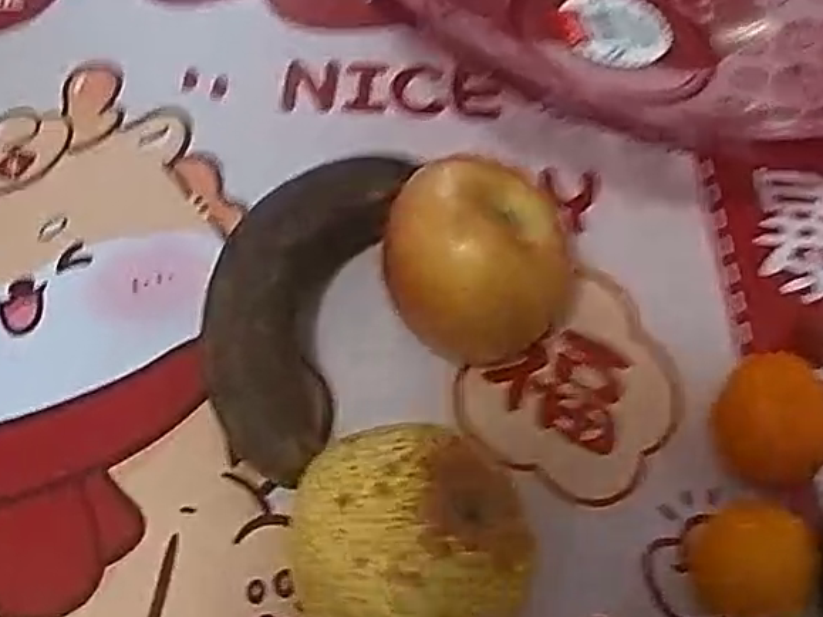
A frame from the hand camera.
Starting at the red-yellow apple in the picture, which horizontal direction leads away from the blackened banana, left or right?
right

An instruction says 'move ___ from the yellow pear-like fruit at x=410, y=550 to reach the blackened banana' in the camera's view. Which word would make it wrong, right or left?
right

